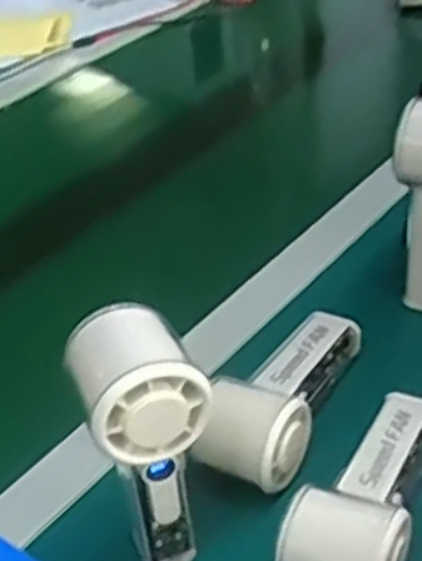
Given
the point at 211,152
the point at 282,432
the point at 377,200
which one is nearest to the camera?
the point at 282,432

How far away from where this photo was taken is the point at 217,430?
20.45 inches

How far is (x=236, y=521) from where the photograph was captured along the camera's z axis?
0.509 metres

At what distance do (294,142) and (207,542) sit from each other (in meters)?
1.178

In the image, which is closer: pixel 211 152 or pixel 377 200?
pixel 377 200

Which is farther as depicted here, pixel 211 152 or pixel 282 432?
pixel 211 152

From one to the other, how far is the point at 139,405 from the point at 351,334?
238 mm

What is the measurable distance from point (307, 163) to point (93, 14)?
59.2cm

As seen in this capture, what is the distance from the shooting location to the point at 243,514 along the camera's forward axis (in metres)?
0.512

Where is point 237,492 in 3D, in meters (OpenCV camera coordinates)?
(0.015, 0.124, 0.517)

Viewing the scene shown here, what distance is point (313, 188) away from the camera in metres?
1.660

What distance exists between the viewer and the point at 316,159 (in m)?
1.635

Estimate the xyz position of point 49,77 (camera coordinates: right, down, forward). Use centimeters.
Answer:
(-18.3, -22.9, 108.8)

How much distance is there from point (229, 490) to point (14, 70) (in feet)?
2.245

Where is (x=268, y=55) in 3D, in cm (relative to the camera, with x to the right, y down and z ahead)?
(8.9, -33.4, 140.5)

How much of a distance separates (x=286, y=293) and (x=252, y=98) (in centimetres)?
89.0

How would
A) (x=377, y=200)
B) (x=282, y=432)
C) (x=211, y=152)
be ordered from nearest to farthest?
1. (x=282, y=432)
2. (x=377, y=200)
3. (x=211, y=152)

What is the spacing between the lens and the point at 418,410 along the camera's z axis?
52.8 cm

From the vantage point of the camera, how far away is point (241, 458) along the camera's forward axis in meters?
0.513

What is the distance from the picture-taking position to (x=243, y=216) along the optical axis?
5.590 feet

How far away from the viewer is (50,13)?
114.7 centimetres

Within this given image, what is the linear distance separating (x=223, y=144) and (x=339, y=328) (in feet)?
3.448
